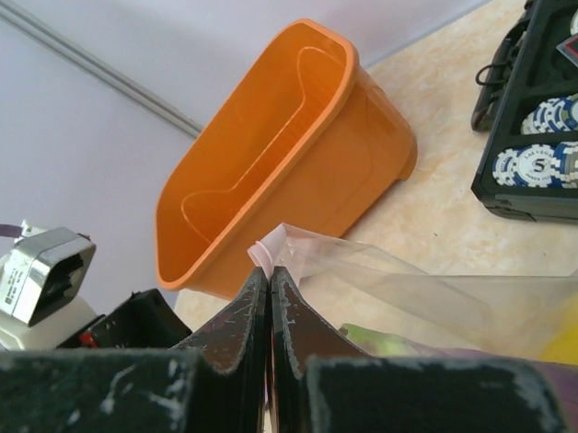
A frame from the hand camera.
**Question:** How far back from the lens is point (277,194)?
**Answer:** It's 44.4 centimetres away.

**Question:** Going by depth from the camera, is point (249,151) the nearer one relative to point (481,163)? Write 1 for yes and 0 for no.
**Answer:** 0

**Question:** Please determine whether point (555,267) is closer to the camera than point (93,137). Write 1 for yes and 0 for no.
**Answer:** 1

**Question:** What's the camera's distance to point (81,42)?
**Answer:** Roughly 82.7 centimetres.

**Question:** Tell me the distance from the viewpoint to point (121,260).
**Answer:** Roughly 83.5 centimetres.

